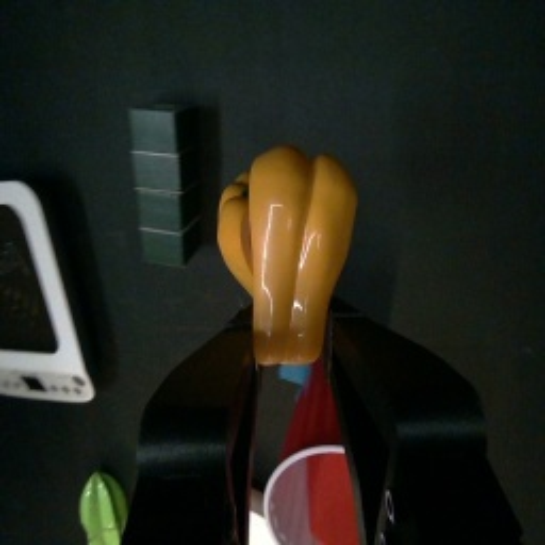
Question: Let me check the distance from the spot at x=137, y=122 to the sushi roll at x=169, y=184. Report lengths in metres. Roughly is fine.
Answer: 0.04 metres

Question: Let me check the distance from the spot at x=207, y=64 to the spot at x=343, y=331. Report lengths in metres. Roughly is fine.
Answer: 0.21 metres

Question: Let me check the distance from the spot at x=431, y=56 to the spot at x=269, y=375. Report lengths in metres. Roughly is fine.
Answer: 0.24 metres

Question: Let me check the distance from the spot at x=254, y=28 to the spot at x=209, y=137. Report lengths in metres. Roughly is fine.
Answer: 0.07 metres

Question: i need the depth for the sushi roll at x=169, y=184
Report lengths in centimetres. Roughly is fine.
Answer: 24 centimetres

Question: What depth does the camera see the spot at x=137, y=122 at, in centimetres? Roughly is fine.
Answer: 23 centimetres

